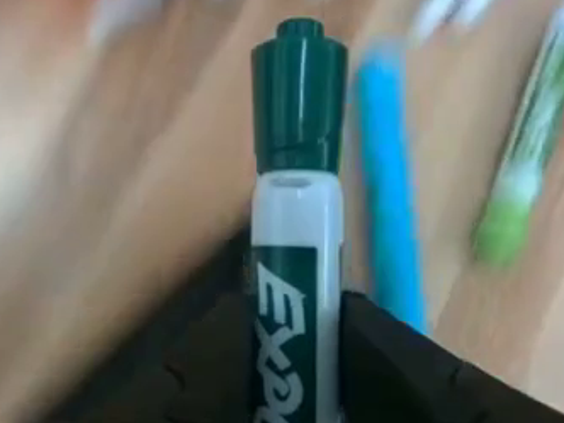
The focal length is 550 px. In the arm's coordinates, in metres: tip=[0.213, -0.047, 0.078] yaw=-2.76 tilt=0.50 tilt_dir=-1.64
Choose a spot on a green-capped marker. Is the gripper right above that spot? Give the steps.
Green-capped marker: pixel (294, 236)
Spot straight below the gripper: (297, 320)
Gap right in the picture ≈ -0.006 m
Gap up in the picture ≈ 0.015 m
Picture right, in the arm's axes = (cos(yaw), sin(yaw)) = (cos(-2.76), sin(-2.76)) = (-0.928, -0.372)
Picture up, in the arm's axes = (-sin(yaw), cos(yaw)) = (0.372, -0.928)
Move = gap right × picture right + gap up × picture up = -0.006 × (-0.928, -0.372) + 0.015 × (0.372, -0.928) = (0.011, -0.012) m
Target = tip + move = (0.213, -0.047) + (0.011, -0.012) = (0.224, -0.059) m
Length of the move = √(0.011² + (-0.012)²) = 0.016 m
Lined up (within 0.02 m)? 0.016 < 0.02, so yes
